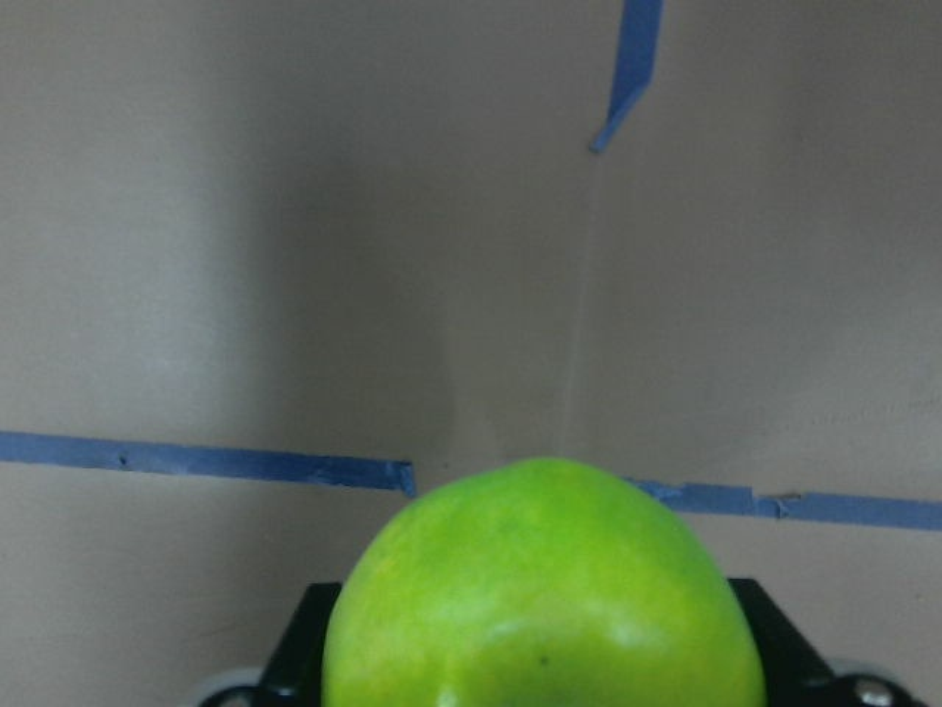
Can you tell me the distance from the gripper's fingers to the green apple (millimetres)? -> 46
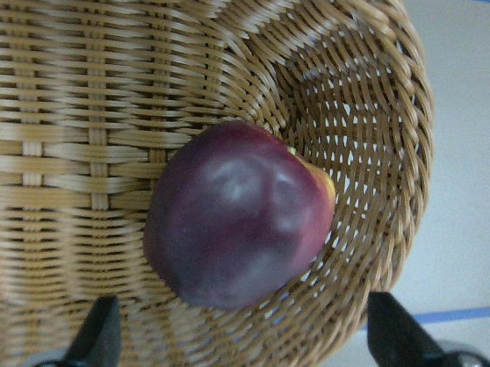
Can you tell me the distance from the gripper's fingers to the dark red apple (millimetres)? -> 39
